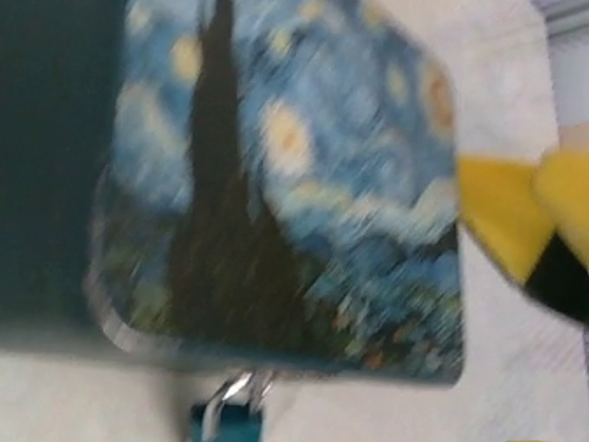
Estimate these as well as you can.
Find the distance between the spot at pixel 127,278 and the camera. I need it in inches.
5.4 inches
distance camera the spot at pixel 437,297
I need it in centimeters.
25.0 centimeters
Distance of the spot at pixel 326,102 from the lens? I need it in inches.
8.2 inches
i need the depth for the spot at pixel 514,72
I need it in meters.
0.632 meters
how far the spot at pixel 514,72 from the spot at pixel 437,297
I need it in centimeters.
43.9 centimeters
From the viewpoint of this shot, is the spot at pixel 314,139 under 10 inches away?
yes
